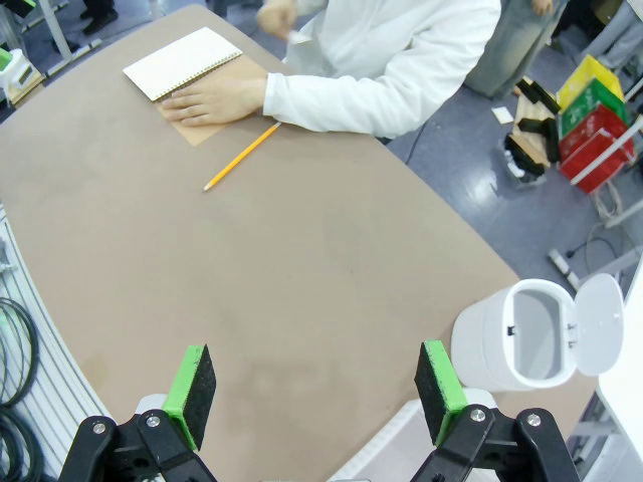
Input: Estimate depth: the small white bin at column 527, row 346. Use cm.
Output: Somewhere near 46.8 cm.
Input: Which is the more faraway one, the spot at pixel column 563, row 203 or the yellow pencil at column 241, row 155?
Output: The spot at pixel column 563, row 203, I'd say.
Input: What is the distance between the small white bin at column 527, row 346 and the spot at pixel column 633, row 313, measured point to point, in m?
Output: Approximately 0.378 m.
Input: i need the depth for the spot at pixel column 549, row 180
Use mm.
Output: I'd estimate 1834 mm.
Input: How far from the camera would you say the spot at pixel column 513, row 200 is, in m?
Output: Close to 1.739 m.
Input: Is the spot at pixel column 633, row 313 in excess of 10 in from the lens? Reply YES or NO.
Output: YES
